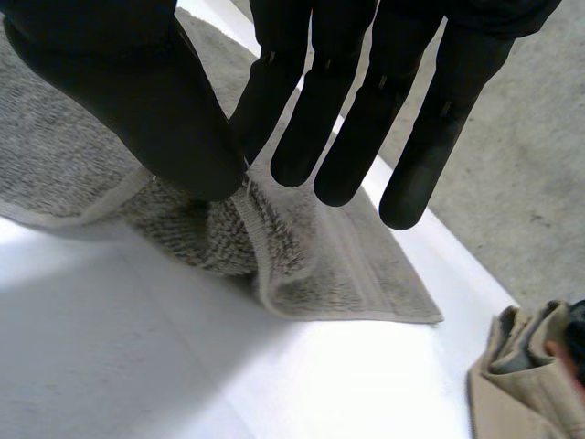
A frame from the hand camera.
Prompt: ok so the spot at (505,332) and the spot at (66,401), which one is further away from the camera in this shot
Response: the spot at (505,332)

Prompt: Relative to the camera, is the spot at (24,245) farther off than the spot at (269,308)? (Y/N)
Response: N

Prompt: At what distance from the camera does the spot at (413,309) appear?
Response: 279 millimeters

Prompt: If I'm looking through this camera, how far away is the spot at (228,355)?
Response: 142 millimeters

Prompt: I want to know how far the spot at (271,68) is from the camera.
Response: 128 millimeters

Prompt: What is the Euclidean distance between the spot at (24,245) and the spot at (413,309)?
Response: 252 millimeters

